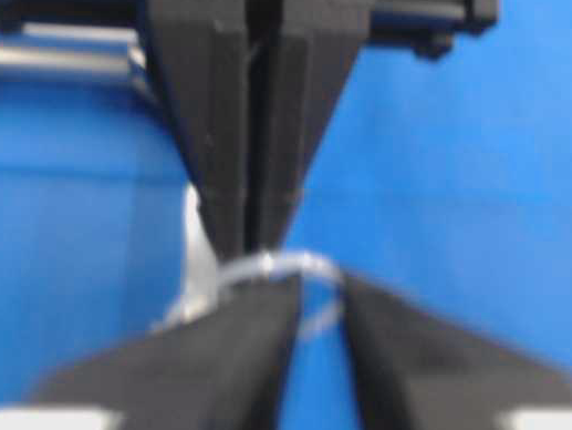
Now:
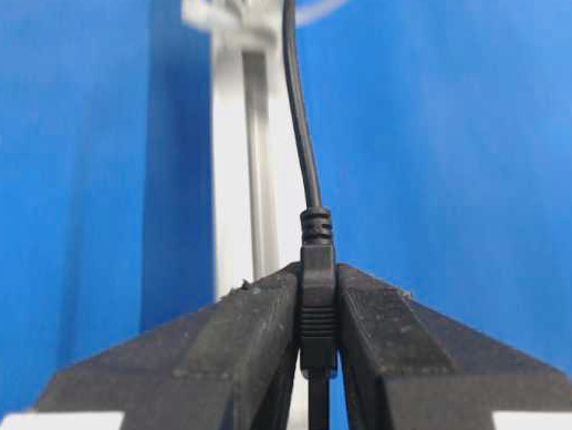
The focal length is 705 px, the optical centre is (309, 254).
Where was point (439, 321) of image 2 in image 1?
on the gripper
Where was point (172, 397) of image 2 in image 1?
on the gripper
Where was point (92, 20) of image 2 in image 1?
[54, 322]
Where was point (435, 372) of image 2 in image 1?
on the gripper
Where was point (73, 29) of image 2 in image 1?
[32, 334]
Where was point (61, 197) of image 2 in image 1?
out of view
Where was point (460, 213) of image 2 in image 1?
out of view
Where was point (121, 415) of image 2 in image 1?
on the gripper
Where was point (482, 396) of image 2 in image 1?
on the gripper
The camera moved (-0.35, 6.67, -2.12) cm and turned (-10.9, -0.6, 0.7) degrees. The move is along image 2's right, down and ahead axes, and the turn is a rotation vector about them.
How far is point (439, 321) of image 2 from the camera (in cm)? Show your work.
Same point in image 1: it moves with the camera, so can't triangulate
Depth ≈ 10.1 cm
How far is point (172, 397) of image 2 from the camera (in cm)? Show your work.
Same point in image 1: it moves with the camera, so can't triangulate
Depth ≈ 7.2 cm
